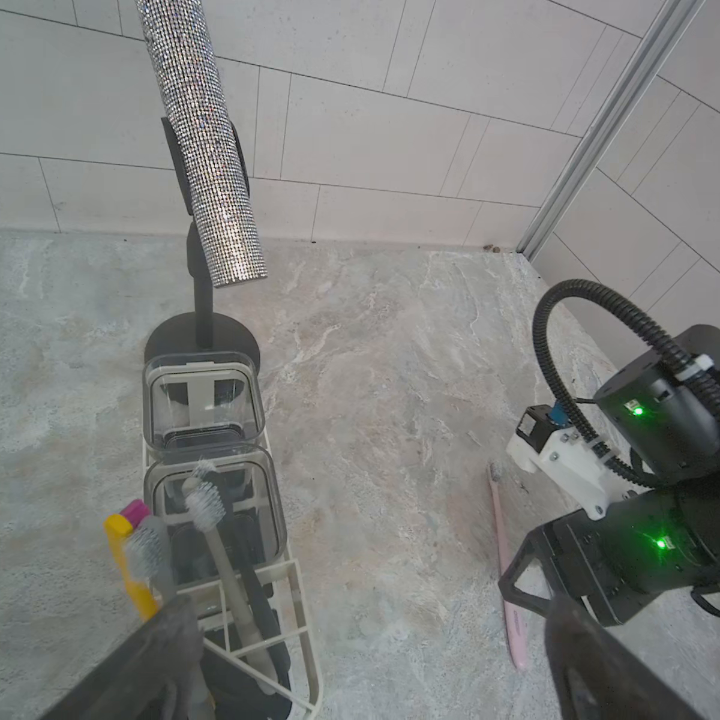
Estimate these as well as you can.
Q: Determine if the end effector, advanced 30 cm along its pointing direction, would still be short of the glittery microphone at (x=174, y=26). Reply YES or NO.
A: NO.
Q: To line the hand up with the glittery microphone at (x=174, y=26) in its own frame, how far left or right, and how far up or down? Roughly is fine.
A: The gripper should go 11 cm left and 15 cm up.
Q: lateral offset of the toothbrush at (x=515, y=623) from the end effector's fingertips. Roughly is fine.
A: It's 13 cm right.
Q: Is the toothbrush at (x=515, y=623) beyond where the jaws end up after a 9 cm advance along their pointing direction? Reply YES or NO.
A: YES.
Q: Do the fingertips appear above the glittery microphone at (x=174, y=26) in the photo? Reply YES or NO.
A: NO.
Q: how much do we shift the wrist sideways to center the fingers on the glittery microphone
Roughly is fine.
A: Maybe 11 cm left.
